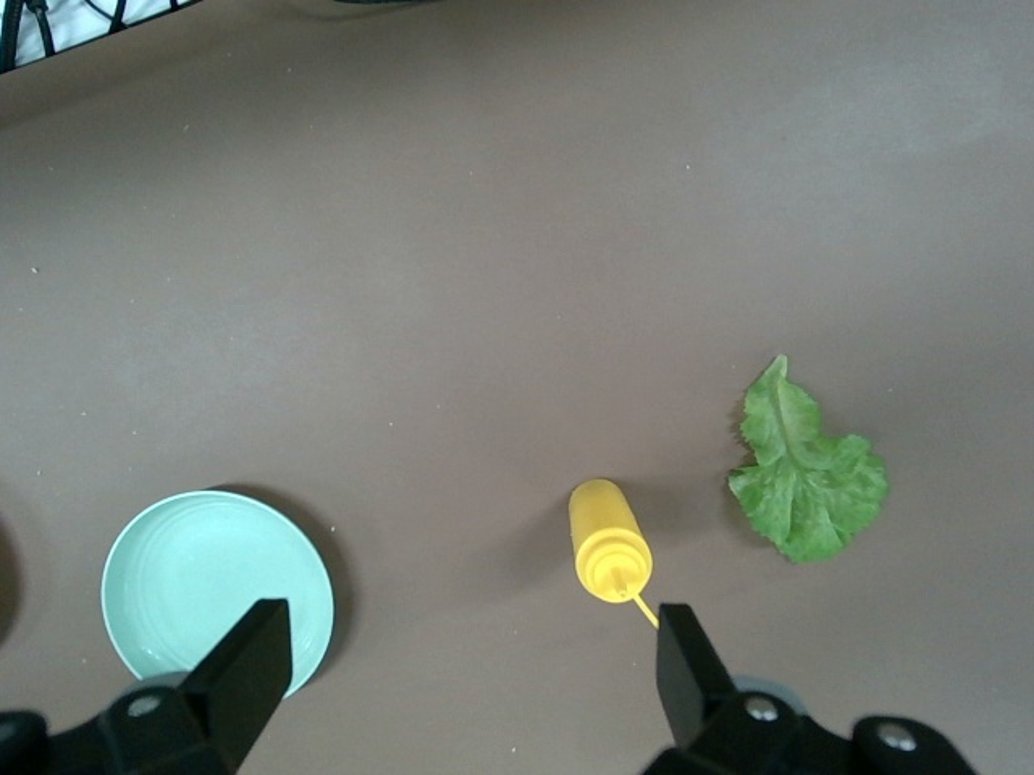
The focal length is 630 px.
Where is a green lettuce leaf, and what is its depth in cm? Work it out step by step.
Pixel: (813, 491)
Edge pixels: (745, 417), (856, 532)
Span in the image = √((856 − 745)² + (532 − 417)²) = 160 px
Physical span ≈ 13.5 cm
Distance = focal length × physical span ÷ span in the image = 630 × 13.5 ÷ 160 = 53.2 cm
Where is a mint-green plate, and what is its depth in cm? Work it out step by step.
Pixel: (188, 565)
Edge pixels: (104, 575), (332, 602)
Span in the image = √((332 − 104)² + (602 − 575)²) = 230 px
Physical span ≈ 19.5 cm
Distance = focal length × physical span ÷ span in the image = 630 × 19.5 ÷ 230 = 53.4 cm
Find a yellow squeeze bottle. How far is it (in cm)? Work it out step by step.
Pixel: (611, 552)
Edge pixels: (576, 558), (648, 549)
Span in the image = √((648 − 576)² + (558 − 549)²) = 73 px
Physical span ≈ 4.5 cm
Distance = focal length × physical span ÷ span in the image = 630 × 4.5 ÷ 73 = 38.8 cm
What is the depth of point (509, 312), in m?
0.510
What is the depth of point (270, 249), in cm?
51.1
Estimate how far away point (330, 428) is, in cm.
52.6
